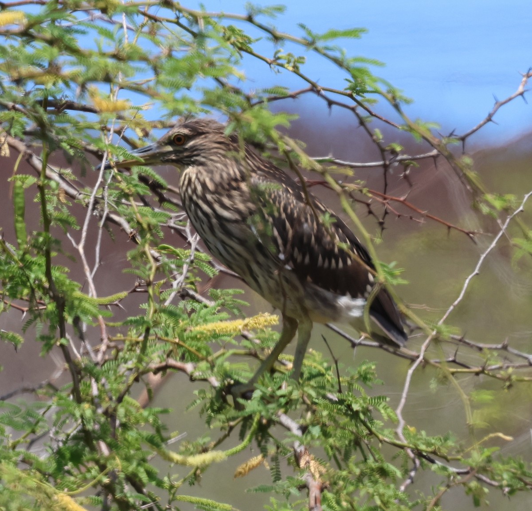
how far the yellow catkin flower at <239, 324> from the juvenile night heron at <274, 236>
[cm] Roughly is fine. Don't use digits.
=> Seventeen centimetres.
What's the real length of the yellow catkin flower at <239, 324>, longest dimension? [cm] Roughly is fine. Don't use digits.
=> Eight centimetres.
